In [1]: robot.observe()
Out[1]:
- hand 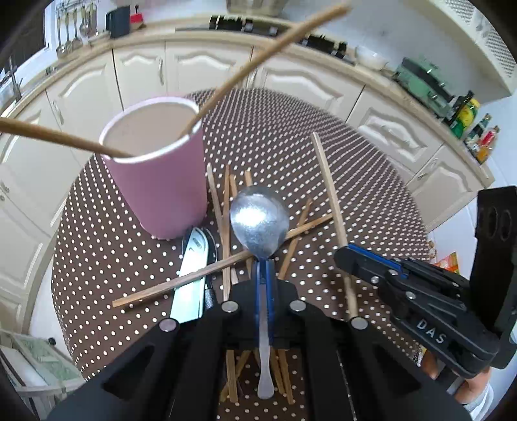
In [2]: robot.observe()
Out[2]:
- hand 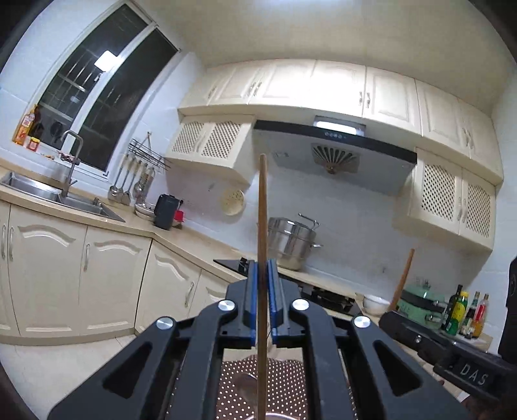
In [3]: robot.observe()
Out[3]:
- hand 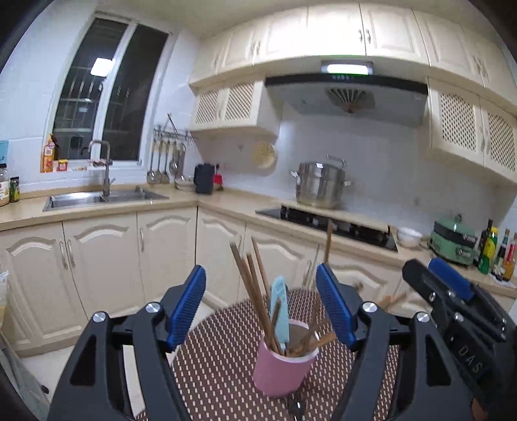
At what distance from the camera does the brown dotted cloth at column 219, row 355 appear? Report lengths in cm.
27.5
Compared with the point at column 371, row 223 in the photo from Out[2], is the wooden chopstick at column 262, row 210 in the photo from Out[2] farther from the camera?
No.
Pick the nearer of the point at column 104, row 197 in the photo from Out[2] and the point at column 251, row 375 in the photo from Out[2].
point at column 251, row 375 in the photo from Out[2]
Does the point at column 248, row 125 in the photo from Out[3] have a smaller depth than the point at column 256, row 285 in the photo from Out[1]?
No.
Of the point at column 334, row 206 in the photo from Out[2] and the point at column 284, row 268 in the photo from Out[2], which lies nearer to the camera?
point at column 284, row 268 in the photo from Out[2]
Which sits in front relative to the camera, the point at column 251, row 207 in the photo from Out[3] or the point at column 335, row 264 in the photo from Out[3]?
point at column 335, row 264 in the photo from Out[3]
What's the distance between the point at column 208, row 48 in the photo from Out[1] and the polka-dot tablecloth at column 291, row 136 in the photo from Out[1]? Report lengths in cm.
59.9
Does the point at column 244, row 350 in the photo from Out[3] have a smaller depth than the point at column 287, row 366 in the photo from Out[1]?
No.
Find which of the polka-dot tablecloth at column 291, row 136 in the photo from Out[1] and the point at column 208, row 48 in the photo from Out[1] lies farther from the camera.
point at column 208, row 48 in the photo from Out[1]
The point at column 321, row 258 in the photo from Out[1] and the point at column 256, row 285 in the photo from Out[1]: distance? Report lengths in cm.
9.7
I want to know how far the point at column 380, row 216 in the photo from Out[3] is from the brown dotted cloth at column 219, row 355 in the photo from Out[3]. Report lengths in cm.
122.0
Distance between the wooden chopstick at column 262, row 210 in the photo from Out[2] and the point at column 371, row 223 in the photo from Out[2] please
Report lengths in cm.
122.0
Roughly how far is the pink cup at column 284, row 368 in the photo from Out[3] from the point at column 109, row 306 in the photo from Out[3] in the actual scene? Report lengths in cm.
108.4
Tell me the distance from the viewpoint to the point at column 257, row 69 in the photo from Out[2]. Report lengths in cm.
121.2
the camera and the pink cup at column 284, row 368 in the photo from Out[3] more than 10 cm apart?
Yes.
